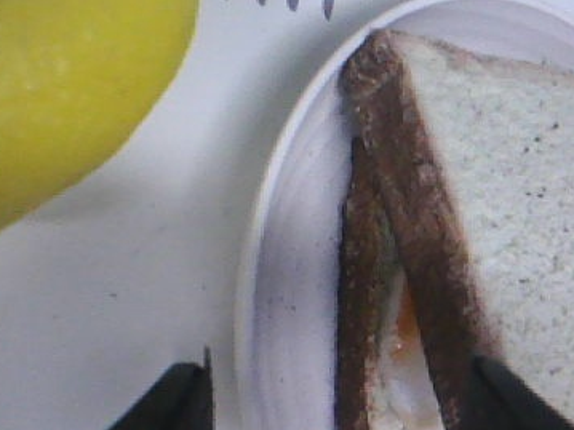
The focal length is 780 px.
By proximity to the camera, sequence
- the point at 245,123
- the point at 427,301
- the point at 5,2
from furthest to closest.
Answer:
the point at 245,123 → the point at 427,301 → the point at 5,2

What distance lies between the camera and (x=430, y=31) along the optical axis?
0.225 meters

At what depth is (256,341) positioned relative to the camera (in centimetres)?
19.9

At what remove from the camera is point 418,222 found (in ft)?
0.593

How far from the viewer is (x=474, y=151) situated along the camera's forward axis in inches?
7.35

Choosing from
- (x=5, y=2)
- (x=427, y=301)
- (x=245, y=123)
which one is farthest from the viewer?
(x=245, y=123)

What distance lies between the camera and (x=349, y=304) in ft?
0.659

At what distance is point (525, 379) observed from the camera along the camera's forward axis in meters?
0.165

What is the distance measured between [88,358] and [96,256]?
23mm

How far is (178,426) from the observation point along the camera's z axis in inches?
3.86

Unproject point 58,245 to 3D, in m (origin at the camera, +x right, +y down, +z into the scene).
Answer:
(-0.051, 0.007, 0.178)

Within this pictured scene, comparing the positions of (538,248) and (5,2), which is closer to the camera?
(5,2)

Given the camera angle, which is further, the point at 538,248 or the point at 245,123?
the point at 245,123

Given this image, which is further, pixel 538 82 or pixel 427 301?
pixel 538 82

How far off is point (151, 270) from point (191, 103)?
4.3cm

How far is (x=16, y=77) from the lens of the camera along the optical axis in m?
0.121

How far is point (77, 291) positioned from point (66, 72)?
2.68 inches

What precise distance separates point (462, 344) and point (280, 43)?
0.318ft

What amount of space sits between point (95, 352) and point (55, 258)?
0.023 metres

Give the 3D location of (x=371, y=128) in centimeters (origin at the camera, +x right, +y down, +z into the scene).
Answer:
(2.1, -2.1, 19.4)

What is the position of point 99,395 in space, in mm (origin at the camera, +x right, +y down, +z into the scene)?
(-42, 41, 180)

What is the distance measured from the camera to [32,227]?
6.90 inches

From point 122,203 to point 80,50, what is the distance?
66mm
